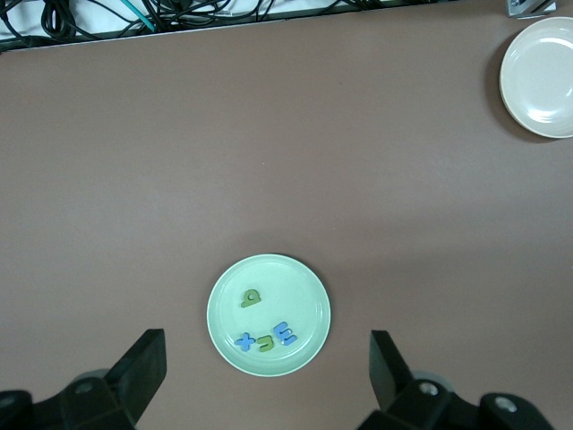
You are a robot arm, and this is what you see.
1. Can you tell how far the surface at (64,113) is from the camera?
58.0cm
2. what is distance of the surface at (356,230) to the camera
59.0cm
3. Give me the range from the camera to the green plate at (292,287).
58.3cm
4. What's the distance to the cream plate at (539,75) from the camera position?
59.0cm
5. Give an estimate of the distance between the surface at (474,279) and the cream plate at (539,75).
36.7cm
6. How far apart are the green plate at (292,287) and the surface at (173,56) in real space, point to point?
43.8cm
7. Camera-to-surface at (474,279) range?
59.5cm
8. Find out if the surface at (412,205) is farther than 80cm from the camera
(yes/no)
no
